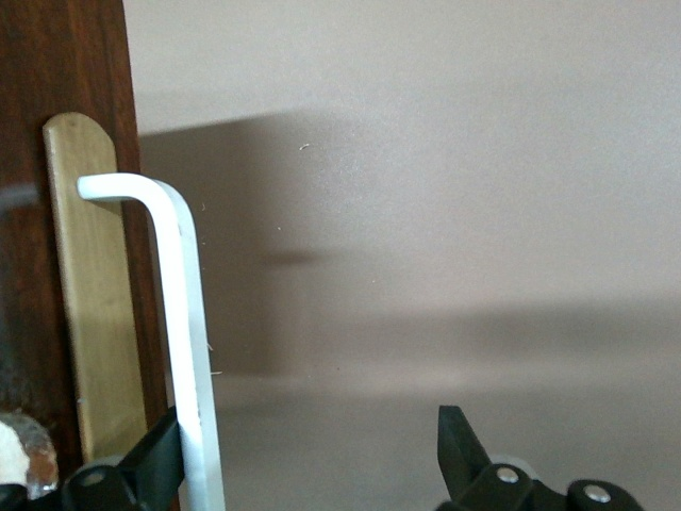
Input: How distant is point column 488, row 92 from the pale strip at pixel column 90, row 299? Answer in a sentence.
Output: The direct distance between the pale strip at pixel column 90, row 299 and point column 488, row 92 works out to 235 millimetres.
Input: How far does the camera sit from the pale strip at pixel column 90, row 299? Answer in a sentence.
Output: The scene depth at the pale strip at pixel column 90, row 299 is 134 millimetres.
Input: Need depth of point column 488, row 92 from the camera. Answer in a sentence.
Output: The camera is separated from point column 488, row 92 by 248 millimetres.
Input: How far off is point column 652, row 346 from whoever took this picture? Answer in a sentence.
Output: Along the camera's viewing axis, point column 652, row 346 is 243 millimetres out.
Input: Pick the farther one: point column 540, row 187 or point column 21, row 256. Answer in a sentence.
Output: For point column 540, row 187 versus point column 21, row 256, the deeper object is point column 540, row 187.
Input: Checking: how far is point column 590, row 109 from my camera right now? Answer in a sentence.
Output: From where the picture was taken, point column 590, row 109 is about 240 millimetres away.
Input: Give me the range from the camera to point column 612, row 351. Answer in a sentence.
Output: From the viewpoint of this photo, point column 612, row 351 is 247 millimetres away.
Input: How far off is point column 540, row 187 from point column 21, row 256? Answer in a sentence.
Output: The estimated distance from point column 540, row 187 to point column 21, row 256 is 251 millimetres.
